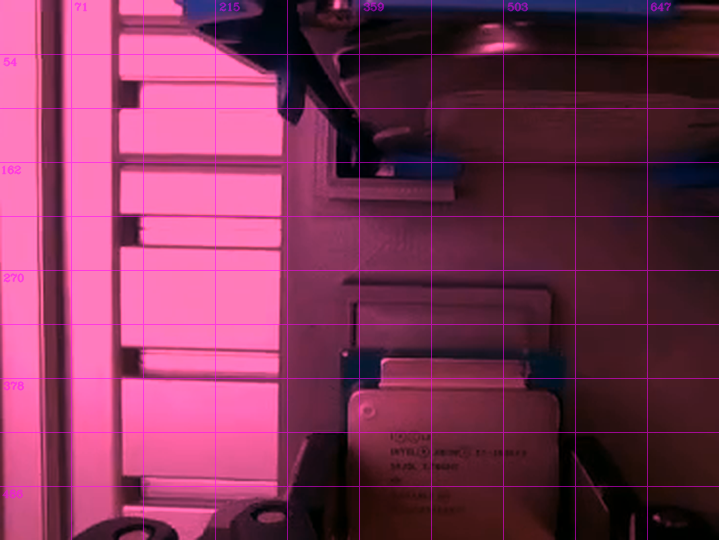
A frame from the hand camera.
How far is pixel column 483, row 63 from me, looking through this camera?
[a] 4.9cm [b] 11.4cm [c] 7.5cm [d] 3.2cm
c

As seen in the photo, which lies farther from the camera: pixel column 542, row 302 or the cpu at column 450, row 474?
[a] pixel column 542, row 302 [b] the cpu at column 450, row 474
a

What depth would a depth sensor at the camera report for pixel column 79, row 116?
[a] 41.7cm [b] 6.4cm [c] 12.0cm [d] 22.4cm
d

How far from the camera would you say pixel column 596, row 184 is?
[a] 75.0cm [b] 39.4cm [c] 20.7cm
c

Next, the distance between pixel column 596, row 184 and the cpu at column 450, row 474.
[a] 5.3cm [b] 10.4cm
b

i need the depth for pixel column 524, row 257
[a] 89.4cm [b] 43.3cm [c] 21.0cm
c

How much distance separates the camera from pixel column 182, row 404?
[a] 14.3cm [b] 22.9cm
b

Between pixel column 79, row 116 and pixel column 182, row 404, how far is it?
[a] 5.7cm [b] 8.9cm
b

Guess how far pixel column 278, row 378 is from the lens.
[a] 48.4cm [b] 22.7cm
b

